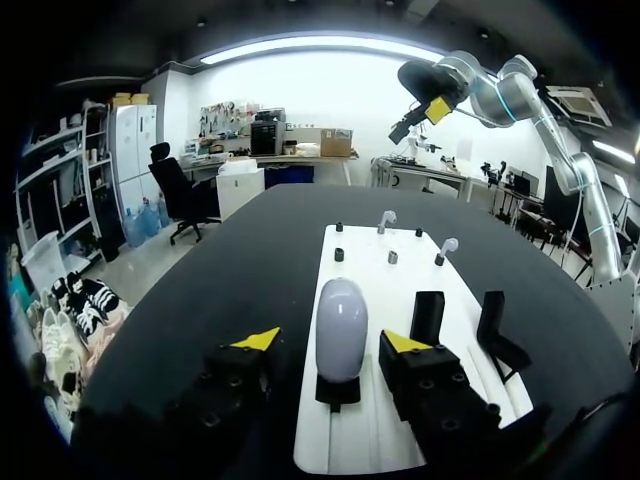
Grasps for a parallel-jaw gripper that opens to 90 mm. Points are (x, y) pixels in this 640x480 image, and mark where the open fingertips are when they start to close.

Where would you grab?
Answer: [[294, 348], [382, 350]]

